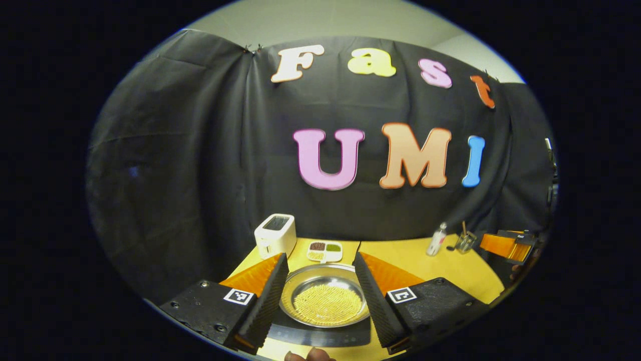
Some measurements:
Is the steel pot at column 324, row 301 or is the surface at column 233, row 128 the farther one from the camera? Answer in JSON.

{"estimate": "surface at column 233, row 128"}

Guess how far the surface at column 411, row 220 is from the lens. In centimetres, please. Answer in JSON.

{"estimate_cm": 66.4}

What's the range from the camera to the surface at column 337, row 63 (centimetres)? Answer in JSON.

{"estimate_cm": 52.5}

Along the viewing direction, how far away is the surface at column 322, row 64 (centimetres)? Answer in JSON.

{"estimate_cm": 53.9}

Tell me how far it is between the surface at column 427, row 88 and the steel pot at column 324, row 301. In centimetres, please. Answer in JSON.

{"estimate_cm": 98.3}

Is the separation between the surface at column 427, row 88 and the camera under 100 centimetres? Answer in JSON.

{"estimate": true}

